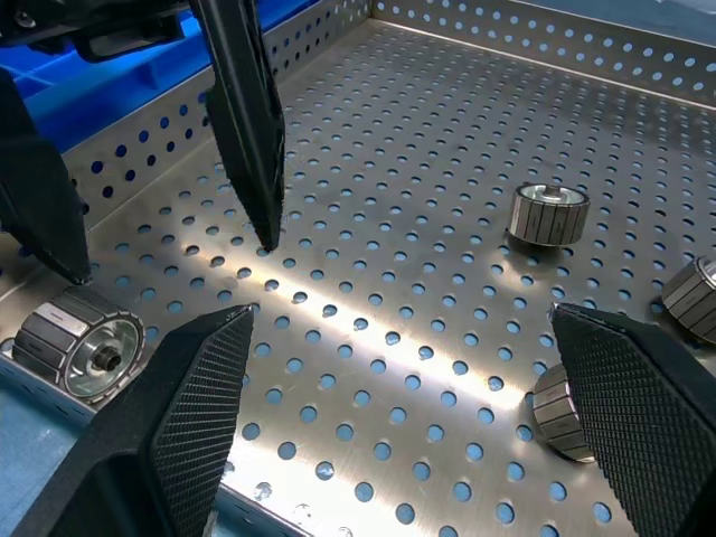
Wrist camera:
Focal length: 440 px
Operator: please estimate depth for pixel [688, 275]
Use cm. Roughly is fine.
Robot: 20
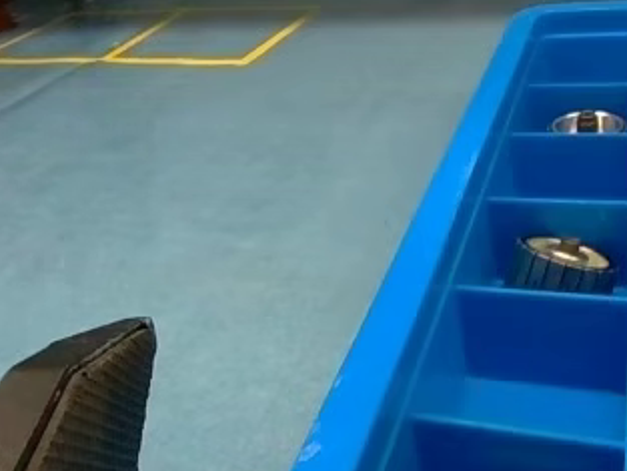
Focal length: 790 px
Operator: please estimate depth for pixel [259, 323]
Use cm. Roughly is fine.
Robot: 30
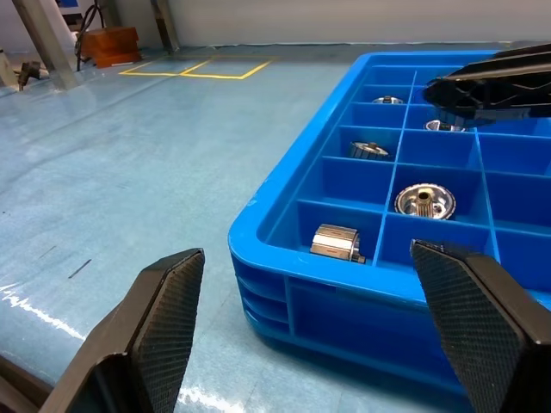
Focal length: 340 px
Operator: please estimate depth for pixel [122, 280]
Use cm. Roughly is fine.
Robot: 22
